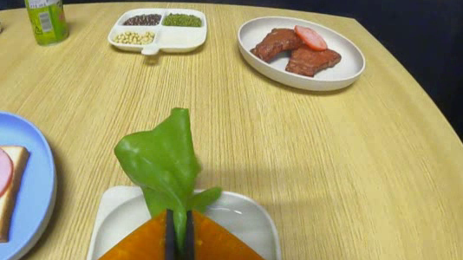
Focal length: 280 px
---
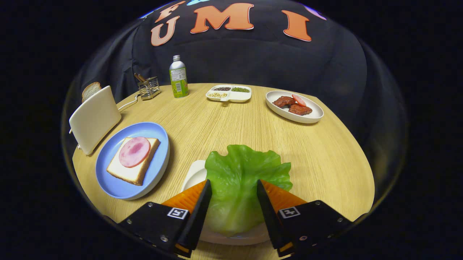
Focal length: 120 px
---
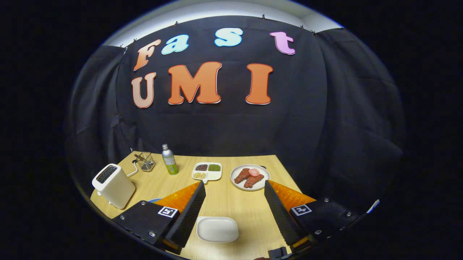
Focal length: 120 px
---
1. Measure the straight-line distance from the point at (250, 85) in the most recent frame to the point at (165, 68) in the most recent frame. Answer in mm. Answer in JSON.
{"value_mm": 631}
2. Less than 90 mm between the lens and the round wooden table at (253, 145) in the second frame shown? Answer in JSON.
{"value": false}
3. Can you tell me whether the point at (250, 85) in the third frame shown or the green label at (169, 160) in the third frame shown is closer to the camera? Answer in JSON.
{"value": "green label at (169, 160) in the third frame shown"}
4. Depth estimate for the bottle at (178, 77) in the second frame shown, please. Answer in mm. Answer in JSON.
{"value_mm": 352}
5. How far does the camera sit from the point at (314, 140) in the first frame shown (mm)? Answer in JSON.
{"value_mm": 307}
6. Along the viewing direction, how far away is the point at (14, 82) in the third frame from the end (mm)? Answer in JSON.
{"value_mm": 314}
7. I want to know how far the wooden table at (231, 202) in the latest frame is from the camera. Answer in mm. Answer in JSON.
{"value_mm": 419}
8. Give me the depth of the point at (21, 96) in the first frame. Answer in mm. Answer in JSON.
{"value_mm": 296}
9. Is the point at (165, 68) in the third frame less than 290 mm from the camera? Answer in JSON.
{"value": false}
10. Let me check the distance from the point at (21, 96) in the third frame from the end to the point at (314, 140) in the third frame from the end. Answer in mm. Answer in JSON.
{"value_mm": 369}
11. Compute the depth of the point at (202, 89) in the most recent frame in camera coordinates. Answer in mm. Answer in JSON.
{"value_mm": 677}
